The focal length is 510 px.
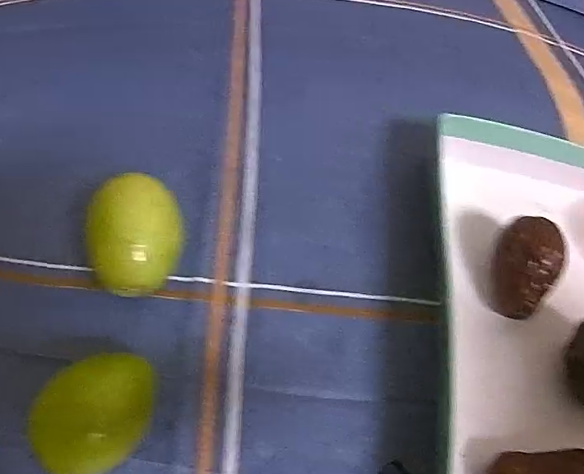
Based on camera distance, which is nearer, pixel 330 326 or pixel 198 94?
pixel 330 326

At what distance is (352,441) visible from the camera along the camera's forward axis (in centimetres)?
18.0

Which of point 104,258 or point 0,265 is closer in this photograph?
point 104,258

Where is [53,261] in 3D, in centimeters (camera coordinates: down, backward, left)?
(0.9, -20.5, 10.4)

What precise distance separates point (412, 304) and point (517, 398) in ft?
0.204

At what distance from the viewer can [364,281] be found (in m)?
0.216

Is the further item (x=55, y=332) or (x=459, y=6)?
(x=459, y=6)

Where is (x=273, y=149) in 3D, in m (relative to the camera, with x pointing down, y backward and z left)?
(-0.043, -0.247, 0.008)

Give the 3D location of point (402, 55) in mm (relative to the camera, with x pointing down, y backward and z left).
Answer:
(-112, -296, -73)

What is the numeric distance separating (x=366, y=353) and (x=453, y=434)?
0.173ft

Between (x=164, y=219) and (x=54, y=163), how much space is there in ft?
0.278

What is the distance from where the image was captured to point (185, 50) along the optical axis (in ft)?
0.926

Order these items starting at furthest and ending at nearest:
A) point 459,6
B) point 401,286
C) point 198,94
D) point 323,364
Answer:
point 459,6, point 198,94, point 401,286, point 323,364

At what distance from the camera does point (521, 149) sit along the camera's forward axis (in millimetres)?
243

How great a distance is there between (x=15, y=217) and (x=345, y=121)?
17.3 cm

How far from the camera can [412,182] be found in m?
0.245

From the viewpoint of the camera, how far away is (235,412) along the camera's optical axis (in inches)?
7.11

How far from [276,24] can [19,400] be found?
0.853 ft

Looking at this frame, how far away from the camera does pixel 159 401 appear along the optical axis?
0.179 meters

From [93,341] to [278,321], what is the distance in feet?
0.248

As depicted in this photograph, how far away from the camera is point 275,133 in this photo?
0.252 meters

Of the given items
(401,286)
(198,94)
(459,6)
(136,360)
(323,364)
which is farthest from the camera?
(459,6)

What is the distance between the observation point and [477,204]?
0.243 metres
